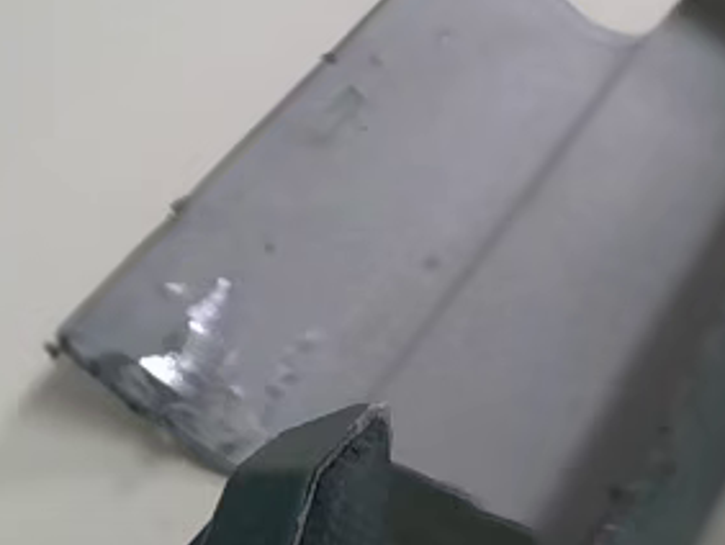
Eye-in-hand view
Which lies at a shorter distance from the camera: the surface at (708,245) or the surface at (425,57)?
The surface at (708,245), I think.
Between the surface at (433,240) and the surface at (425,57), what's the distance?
That's roughly 4.9 cm.
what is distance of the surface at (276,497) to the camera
Depth: 7.6 cm.
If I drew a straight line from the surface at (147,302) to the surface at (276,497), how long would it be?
They're about 13.4 cm apart.
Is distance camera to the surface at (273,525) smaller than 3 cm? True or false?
false
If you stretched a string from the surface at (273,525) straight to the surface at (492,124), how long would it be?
Estimated: 17.8 cm.
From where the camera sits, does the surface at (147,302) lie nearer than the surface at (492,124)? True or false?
true
